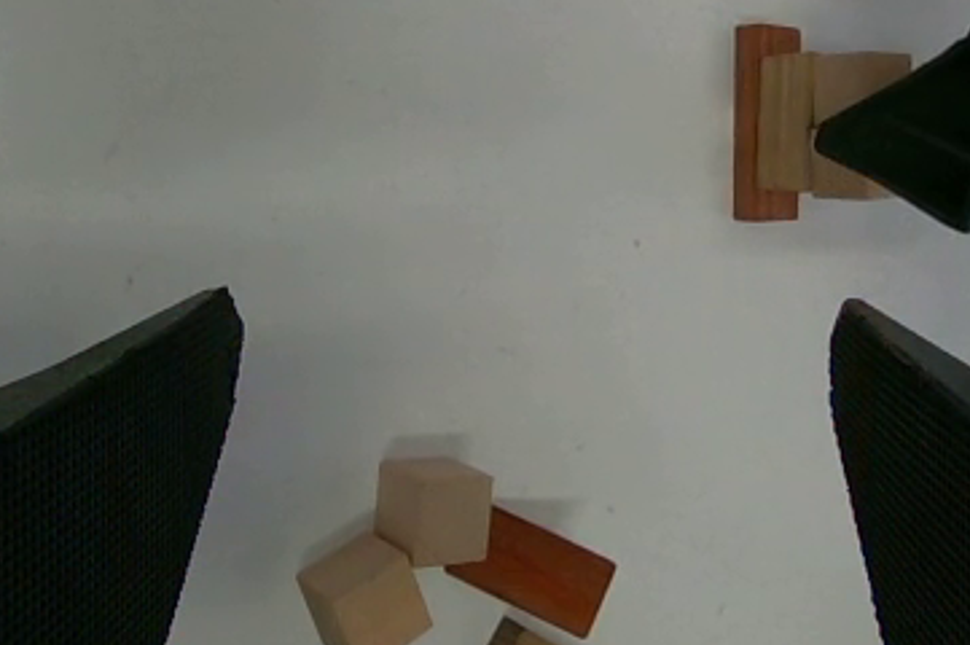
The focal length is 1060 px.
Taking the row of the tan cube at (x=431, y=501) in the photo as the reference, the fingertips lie above it.
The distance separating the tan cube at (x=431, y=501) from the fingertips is 23 centimeters.
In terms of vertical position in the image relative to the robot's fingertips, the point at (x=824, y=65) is further up.
